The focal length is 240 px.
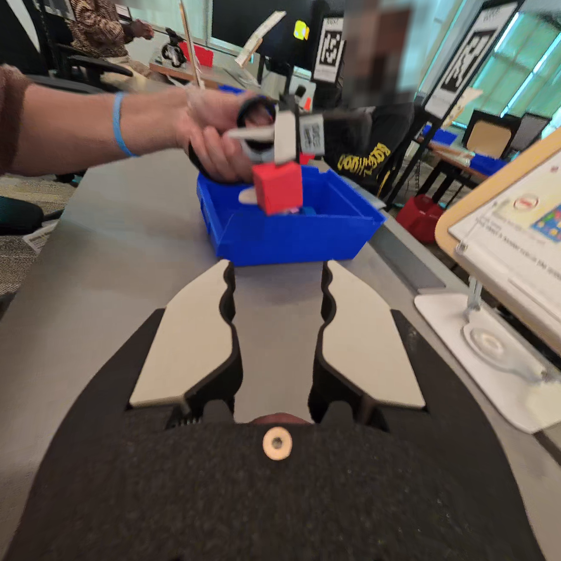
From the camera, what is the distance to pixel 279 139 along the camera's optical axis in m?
0.183

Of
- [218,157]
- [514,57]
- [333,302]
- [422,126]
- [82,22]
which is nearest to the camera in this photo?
[333,302]

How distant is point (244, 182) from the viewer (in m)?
0.280

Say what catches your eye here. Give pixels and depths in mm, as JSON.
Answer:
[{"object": "blue bin", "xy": [291, 240], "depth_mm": 373}, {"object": "grey table", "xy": [121, 227], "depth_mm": 380}]

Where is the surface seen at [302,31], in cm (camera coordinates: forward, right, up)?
(287.8, 27.3, 305.0)

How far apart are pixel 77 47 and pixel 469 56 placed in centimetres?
217.4

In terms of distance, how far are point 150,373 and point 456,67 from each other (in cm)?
120.8

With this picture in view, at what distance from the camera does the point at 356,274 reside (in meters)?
0.454

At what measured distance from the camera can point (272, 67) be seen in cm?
303.5

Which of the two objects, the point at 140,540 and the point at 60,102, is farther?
the point at 60,102

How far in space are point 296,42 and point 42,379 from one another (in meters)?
4.110

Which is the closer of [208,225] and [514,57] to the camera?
[208,225]

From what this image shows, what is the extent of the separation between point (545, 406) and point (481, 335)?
11.3cm

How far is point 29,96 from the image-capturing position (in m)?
0.267

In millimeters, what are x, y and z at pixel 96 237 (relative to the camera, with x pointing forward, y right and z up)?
(353, -276, 65)

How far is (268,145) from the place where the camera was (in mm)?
238

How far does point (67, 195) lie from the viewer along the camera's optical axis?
149.2 cm

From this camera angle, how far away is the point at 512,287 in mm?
276
